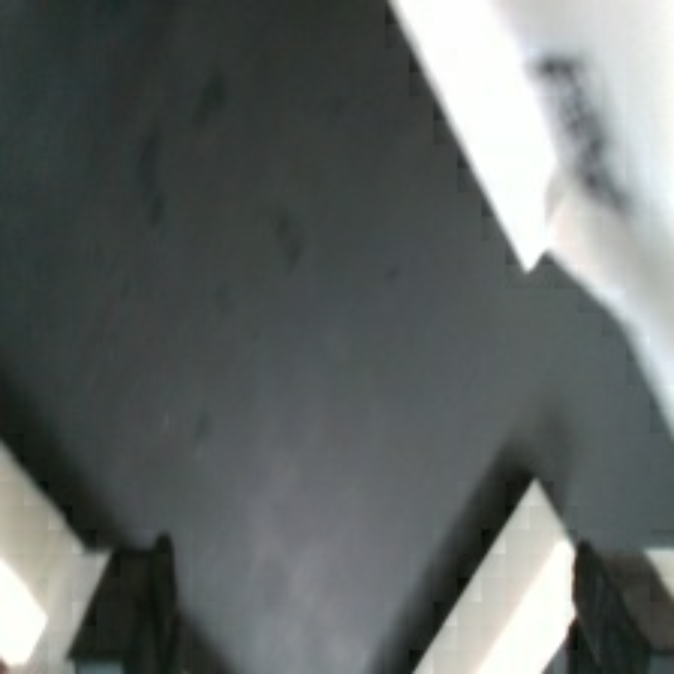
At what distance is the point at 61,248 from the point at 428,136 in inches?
5.86

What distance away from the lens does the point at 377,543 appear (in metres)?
0.220

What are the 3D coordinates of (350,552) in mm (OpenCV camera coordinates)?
(4, 58, 220)

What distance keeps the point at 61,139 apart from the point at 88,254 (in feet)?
0.086

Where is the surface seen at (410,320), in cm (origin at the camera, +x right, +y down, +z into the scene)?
(2.9, -0.3, 20.3)

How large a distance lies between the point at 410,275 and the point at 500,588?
88mm

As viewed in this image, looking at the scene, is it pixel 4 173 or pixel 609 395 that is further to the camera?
pixel 609 395

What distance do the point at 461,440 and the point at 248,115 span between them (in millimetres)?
121

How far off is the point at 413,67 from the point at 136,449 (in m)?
0.147

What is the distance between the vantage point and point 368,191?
0.192 meters

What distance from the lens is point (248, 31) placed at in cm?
18.0

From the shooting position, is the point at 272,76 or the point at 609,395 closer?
the point at 272,76

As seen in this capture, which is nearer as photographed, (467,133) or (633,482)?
(467,133)

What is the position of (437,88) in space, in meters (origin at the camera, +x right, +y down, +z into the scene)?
(0.038, -0.054, 0.187)

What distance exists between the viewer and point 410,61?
7.27 inches

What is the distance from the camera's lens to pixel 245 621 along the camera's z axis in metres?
0.224

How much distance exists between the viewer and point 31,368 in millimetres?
199

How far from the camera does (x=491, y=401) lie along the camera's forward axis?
0.211 m

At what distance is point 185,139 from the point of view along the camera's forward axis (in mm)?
186

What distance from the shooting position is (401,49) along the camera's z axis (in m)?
0.184

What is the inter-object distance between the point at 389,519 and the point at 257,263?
89 mm
